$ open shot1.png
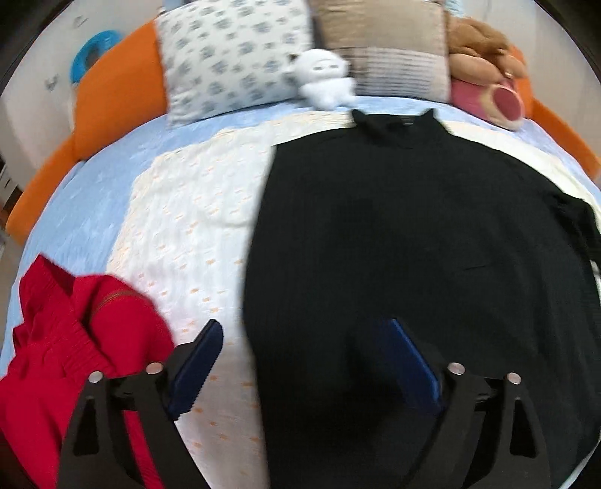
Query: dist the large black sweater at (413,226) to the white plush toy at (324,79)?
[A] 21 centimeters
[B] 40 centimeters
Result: [B]
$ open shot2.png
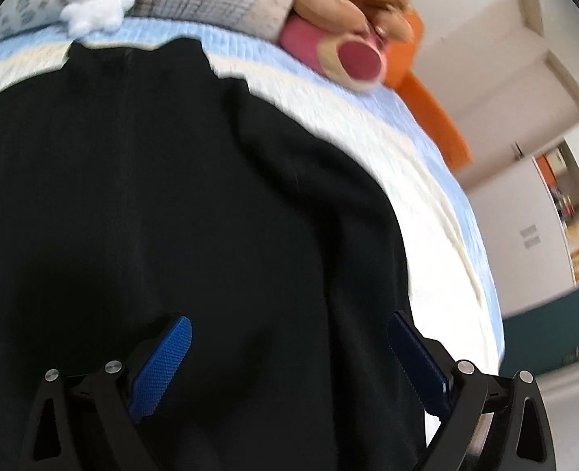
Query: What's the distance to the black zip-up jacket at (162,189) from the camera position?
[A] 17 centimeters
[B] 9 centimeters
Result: [A]
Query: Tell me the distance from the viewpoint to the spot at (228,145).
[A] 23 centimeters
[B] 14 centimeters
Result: [A]
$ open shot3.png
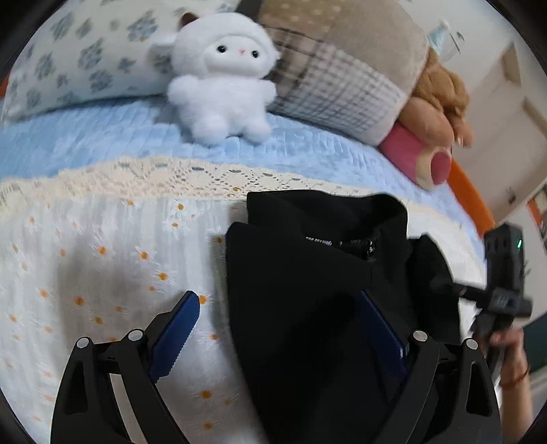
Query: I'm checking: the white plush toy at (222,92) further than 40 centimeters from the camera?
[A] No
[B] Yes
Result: [A]
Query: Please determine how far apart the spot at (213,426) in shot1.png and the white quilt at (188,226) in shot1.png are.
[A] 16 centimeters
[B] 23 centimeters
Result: [B]
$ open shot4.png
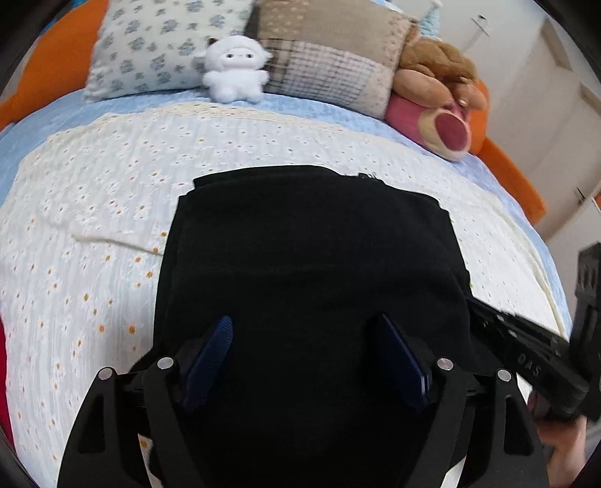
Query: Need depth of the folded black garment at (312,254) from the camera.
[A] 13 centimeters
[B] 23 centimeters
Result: [A]
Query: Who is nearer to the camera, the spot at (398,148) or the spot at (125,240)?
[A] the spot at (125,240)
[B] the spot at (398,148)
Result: [A]
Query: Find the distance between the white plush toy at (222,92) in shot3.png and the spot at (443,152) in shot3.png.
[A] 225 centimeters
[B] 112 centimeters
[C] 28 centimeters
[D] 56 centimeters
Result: [D]
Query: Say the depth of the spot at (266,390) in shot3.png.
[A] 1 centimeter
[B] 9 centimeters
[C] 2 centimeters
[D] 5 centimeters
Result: [B]
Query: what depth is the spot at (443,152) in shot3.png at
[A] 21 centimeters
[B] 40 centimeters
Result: [B]
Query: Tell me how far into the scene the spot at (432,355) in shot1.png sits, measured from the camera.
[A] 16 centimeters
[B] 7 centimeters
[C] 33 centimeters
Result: [B]
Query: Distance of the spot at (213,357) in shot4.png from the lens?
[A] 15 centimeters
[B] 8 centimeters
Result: [B]
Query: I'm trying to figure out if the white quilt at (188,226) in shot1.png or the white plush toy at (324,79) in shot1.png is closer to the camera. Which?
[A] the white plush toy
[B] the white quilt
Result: [B]
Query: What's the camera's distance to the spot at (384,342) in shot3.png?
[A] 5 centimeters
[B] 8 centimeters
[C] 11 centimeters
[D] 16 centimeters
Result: [B]
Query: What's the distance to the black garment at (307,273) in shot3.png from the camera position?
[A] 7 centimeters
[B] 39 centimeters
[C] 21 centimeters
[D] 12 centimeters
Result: [D]
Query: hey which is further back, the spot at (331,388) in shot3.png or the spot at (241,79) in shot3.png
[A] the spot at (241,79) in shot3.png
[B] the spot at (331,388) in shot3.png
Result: [A]
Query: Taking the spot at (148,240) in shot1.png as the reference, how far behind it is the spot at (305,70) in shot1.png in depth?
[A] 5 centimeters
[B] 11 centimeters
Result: [B]
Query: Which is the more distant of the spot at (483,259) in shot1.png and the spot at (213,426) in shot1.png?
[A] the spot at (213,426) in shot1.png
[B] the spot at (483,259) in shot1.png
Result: [B]
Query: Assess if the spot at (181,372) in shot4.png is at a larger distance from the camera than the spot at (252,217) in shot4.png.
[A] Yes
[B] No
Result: [B]
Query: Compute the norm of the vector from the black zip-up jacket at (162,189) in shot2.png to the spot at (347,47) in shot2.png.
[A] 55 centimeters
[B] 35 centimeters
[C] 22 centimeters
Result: [A]
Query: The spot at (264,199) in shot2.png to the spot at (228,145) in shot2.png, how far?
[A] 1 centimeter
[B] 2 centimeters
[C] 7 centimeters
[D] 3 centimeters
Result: [C]
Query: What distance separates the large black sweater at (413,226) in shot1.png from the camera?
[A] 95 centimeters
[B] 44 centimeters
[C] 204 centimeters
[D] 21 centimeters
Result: [D]
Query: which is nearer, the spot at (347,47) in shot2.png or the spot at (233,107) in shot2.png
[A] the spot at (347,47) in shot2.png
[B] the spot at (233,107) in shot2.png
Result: [B]
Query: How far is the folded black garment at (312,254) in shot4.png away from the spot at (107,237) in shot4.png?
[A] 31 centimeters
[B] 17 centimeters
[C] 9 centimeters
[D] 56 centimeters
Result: [B]
